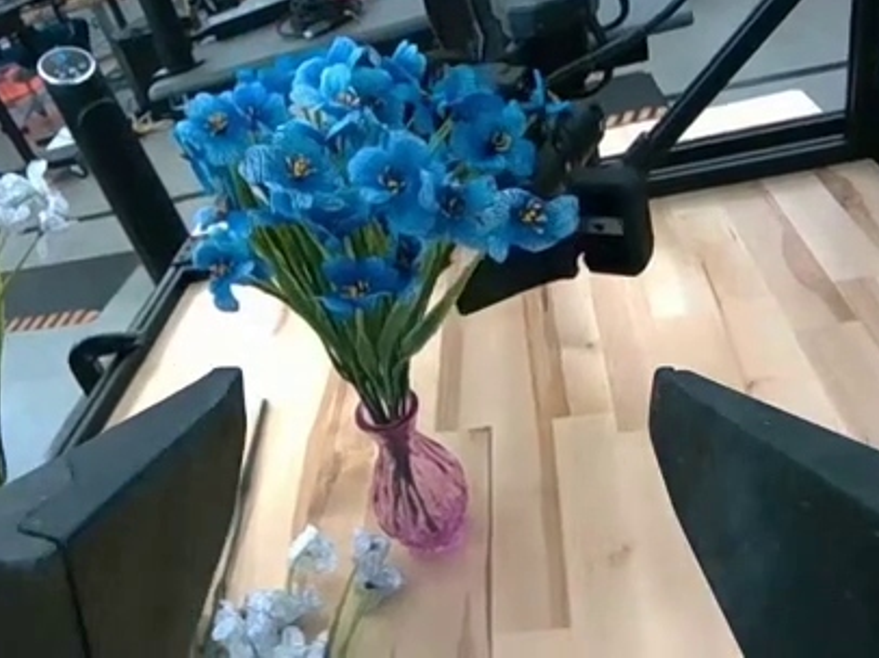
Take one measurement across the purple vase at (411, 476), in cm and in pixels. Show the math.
Real size ≈ 5.5 cm
Edges: (374, 483), (461, 467)
Size in the image = √((461 − 374)² + (483 − 467)²) = 88 px
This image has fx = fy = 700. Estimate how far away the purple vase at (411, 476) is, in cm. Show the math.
Depth = focal length × real size / size in the image = 700 × 5.5 / 88 = 43.8 cm
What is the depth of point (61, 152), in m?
3.830
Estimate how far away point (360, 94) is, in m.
0.272
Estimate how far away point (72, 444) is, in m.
0.617
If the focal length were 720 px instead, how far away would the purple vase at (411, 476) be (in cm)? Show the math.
Depth = focal length × real size / size in the image = 720 × 5.5 / 88 = 45.0 cm
